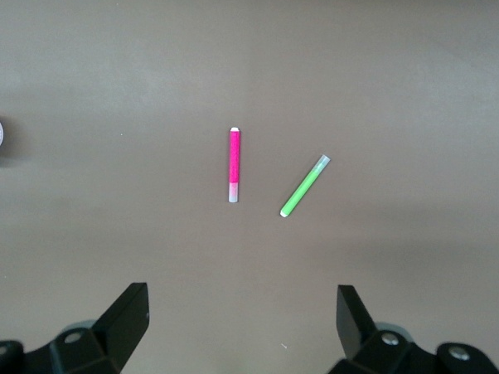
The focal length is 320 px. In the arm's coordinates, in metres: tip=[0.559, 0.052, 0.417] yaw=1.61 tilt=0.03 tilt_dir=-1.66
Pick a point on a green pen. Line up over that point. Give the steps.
Green pen: at (316, 171)
Where the gripper would land: (266, 183)
Offset right in the picture ≈ 0.089 m
Offset up in the picture ≈ 0.022 m
Picture right, in the arm's axes = (cos(yaw), sin(yaw)) = (cos(1.61), sin(1.61)) = (-0.039, 0.999)
Picture up, in the arm's axes = (-sin(yaw), cos(yaw)) = (-0.999, -0.039)
Move = offset right × picture right + offset up × picture up = 0.089 × (-0.039, 0.999) + 0.022 × (-0.999, -0.039) = (-0.025, 0.088) m
Goal = tip + move = (0.559, 0.052) + (-0.025, 0.088) = (0.534, 0.140) m
Length of the move = √((-0.025)² + 0.088²) = 0.091 m
Already lined up (within 0.02 m)? 0.091 ≥ 0.02, so no
